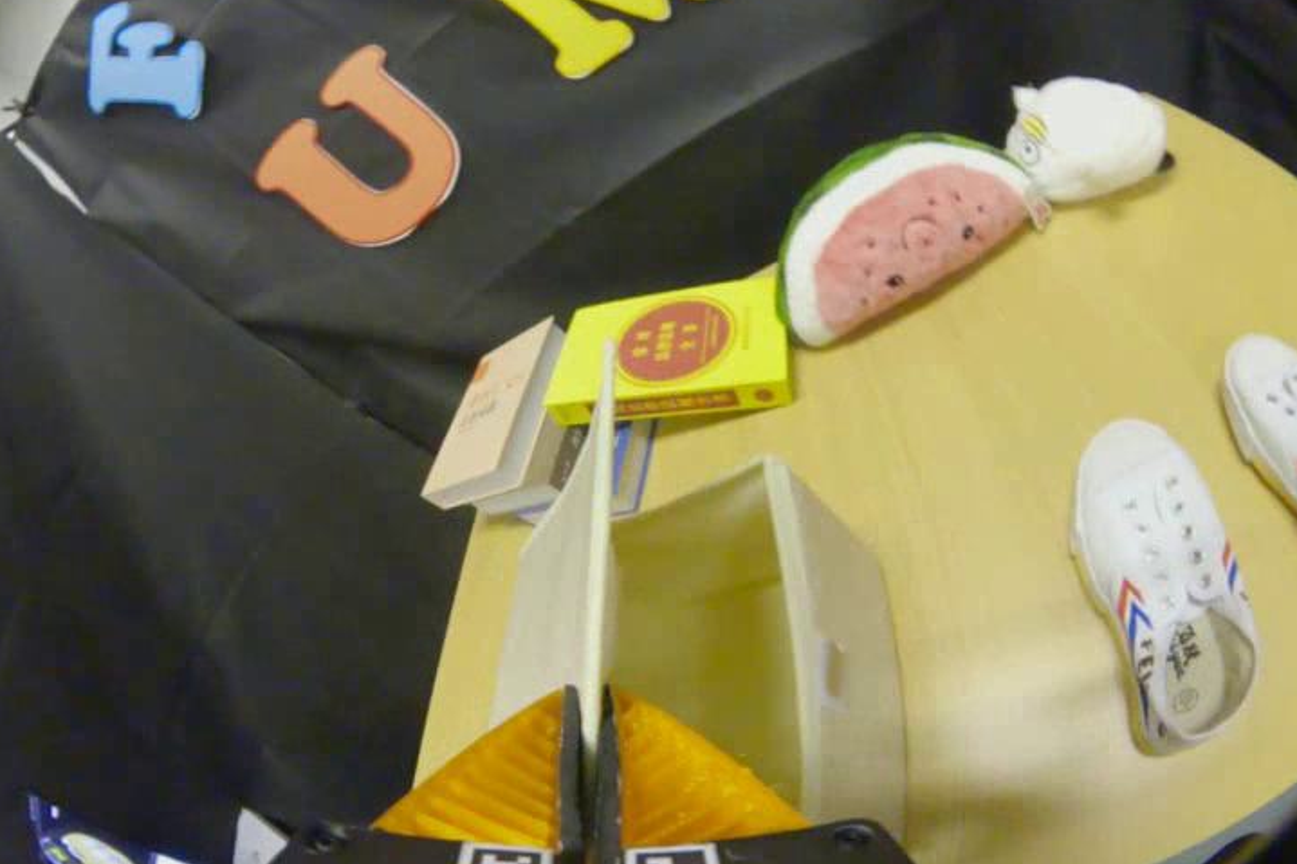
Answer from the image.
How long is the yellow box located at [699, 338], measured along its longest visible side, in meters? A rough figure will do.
0.27m.

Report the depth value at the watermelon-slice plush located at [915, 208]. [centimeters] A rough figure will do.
45cm.

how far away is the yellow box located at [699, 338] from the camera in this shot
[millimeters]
619mm.

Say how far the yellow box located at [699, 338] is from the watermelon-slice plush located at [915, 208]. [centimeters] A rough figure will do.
28cm.

